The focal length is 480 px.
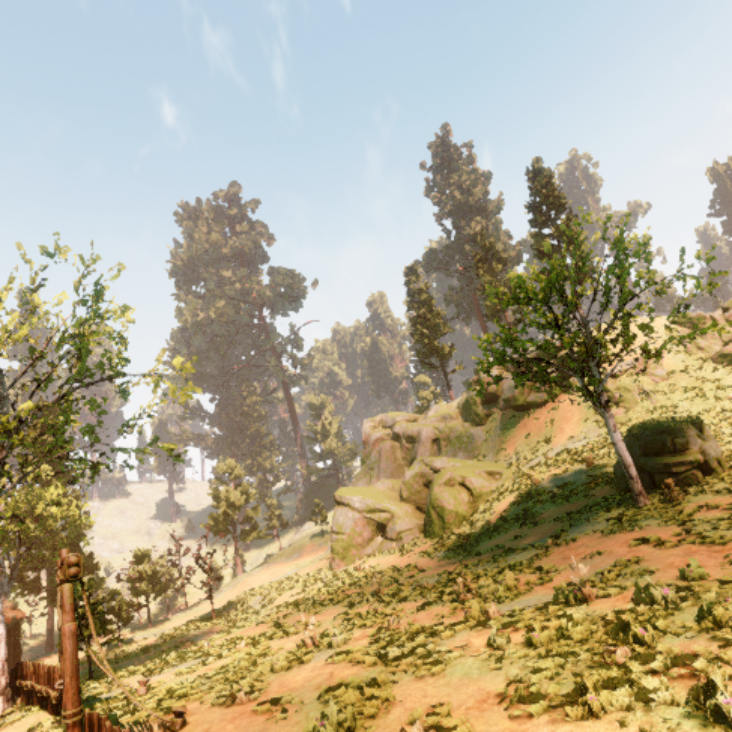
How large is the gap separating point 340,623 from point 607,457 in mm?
16033

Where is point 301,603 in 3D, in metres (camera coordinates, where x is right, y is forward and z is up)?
(-2.82, 20.75, -10.53)

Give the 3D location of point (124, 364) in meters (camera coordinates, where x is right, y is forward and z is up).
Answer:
(-10.15, 20.73, -0.04)

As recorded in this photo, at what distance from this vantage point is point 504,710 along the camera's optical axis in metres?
6.42

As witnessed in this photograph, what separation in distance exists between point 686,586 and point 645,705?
443 cm

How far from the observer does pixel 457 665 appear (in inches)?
332

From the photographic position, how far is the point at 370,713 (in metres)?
7.61

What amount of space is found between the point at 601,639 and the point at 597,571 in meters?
4.69

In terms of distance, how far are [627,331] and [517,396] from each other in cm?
1779

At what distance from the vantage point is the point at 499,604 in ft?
37.5

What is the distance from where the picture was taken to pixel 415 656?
9.33 metres

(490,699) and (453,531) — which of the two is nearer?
(490,699)

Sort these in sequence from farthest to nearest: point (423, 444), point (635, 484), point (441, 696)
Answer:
point (423, 444)
point (635, 484)
point (441, 696)

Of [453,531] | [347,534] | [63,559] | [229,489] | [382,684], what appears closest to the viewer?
[382,684]

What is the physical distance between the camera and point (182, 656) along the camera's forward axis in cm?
1614

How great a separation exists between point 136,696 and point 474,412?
32.1 metres

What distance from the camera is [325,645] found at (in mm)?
12231

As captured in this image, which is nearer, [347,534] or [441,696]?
[441,696]

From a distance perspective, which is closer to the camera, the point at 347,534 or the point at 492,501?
the point at 492,501

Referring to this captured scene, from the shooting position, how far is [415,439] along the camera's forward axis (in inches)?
1739

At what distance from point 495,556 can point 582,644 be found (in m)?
9.59

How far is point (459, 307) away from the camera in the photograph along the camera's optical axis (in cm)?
7013

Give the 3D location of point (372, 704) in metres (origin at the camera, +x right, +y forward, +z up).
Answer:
(0.11, 7.81, -5.73)
